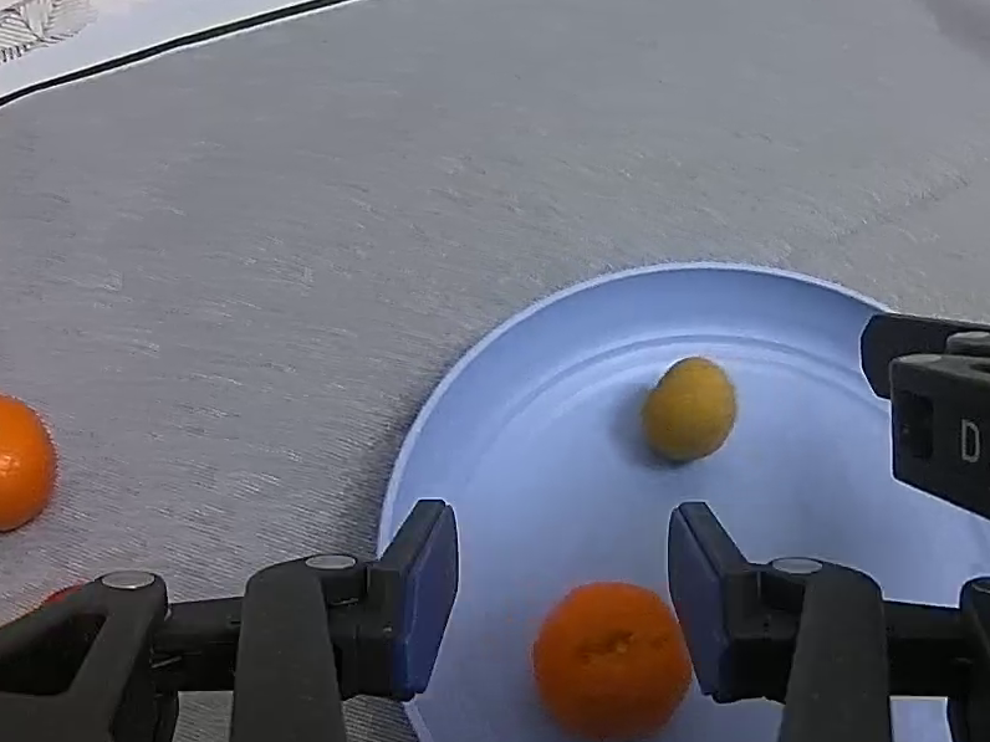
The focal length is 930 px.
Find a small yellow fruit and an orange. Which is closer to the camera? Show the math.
Small yellow fruit: at (692, 408), depth ~ 25.7 cm
Orange: at (608, 660), depth ~ 20.0 cm
Depths: 20.0 < 25.7
Closer: orange
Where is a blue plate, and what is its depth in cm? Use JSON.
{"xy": [526, 441], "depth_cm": 26.2}
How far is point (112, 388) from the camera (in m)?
0.260
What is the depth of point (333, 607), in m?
0.102
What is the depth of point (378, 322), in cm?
29.0
